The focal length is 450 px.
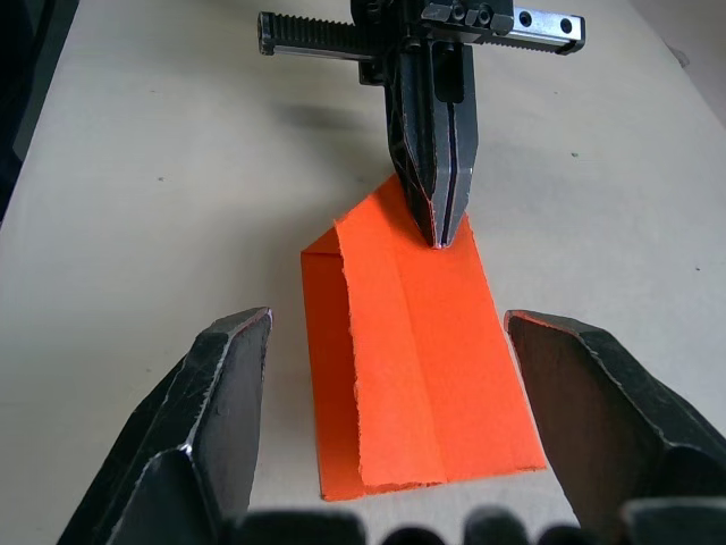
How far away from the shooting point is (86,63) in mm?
170

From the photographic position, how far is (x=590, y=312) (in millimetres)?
191

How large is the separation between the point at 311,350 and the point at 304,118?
105mm

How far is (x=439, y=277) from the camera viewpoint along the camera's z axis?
0.154 metres

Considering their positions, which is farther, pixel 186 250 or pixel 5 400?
pixel 186 250

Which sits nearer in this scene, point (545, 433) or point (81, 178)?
point (545, 433)

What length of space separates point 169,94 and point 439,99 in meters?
0.106

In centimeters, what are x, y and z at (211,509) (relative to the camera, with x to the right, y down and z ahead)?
(-2.2, 3.5, 6.3)

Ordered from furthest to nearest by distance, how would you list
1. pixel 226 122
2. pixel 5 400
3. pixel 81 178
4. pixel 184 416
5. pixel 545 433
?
pixel 226 122, pixel 81 178, pixel 5 400, pixel 545 433, pixel 184 416

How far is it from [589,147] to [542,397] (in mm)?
206

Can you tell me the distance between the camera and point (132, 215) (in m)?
0.146

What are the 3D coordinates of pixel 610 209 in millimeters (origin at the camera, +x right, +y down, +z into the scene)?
(129, -31, 229)

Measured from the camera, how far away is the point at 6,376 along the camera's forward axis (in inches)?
4.34

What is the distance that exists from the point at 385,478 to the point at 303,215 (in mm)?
98

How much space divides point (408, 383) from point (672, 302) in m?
0.156

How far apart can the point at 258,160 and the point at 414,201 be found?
6.4cm

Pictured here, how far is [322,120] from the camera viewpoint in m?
0.196

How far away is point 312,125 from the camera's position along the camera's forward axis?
193mm

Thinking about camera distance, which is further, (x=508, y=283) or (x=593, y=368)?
(x=508, y=283)

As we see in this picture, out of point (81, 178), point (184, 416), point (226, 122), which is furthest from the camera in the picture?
point (226, 122)

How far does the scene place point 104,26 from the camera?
0.180 m

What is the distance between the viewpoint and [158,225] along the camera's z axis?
14.7 cm

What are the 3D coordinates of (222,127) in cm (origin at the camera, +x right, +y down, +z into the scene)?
(-5.6, -5.7, 17.7)
